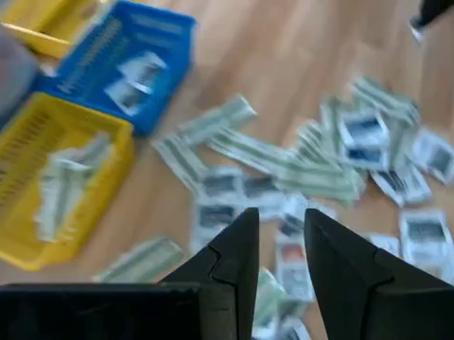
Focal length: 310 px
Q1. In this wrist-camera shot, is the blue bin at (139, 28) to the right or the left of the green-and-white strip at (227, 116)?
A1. Left.

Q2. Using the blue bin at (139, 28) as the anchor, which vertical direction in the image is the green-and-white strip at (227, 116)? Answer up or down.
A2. Down.

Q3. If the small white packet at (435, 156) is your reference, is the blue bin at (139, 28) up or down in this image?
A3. Up.

